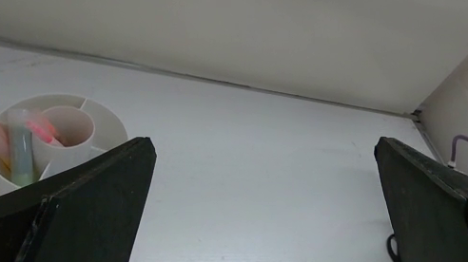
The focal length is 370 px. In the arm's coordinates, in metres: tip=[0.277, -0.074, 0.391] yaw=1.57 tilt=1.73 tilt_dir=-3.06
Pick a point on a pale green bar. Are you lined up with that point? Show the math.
Pale green bar: pixel (22, 156)
Spot straight below the gripper: below the picture
Offset right in the picture ≈ -0.163 m
Offset up in the picture ≈ 0.163 m
Picture right, in the arm's axes = (cos(yaw), sin(yaw)) = (cos(1.57), sin(1.57)) = (0.001, 1.000)
Picture up, in the arm's axes = (-sin(yaw), cos(yaw)) = (-1.000, 0.001)
Move = offset right * picture right + offset up * picture up = -0.163 * (0.001, 1.000) + 0.163 * (-1.000, 0.001) = (-0.163, -0.163) m
Goal = tip + move = (0.277, -0.074) + (-0.163, -0.163) = (0.114, -0.237) m
Distance to move = sqrt((-0.163)^2 + (-0.163)^2) = 0.231 m
Lined up (within 0.02 m)? 0.231 >= 0.02, so no
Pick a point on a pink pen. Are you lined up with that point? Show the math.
Pink pen: pixel (39, 129)
Spot straight below the gripper: below the picture
Offset right in the picture ≈ -0.152 m
Offset up in the picture ≈ 0.175 m
Picture right, in the arm's axes = (cos(yaw), sin(yaw)) = (cos(1.57), sin(1.57)) = (0.001, 1.000)
Picture up, in the arm's axes = (-sin(yaw), cos(yaw)) = (-1.000, 0.001)
Move = offset right * picture right + offset up * picture up = -0.152 * (0.001, 1.000) + 0.175 * (-1.000, 0.001) = (-0.175, -0.152) m
Goal = tip + move = (0.277, -0.074) + (-0.175, -0.152) = (0.102, -0.226) m
Distance to move = sqrt((-0.175)^2 + (-0.152)^2) = 0.232 m
Lined up (within 0.02 m)? 0.232 >= 0.02, so no
